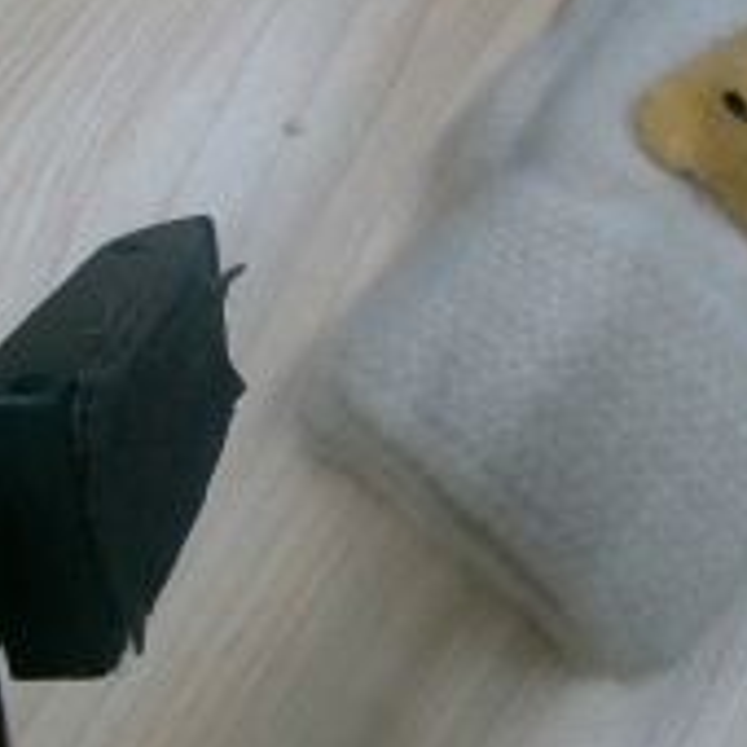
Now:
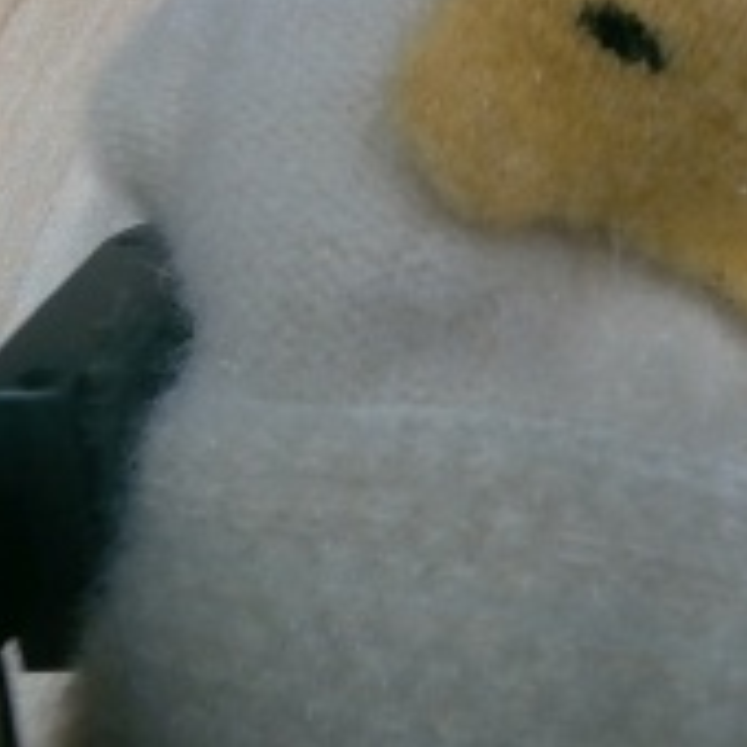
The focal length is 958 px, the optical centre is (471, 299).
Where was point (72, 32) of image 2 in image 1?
out of view
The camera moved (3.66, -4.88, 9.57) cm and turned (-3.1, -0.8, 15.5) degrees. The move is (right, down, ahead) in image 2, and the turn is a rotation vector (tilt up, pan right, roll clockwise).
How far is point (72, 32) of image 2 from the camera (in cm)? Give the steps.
Match in image 1: out of view, so can't triangulate
Depth ~ 12.1 cm
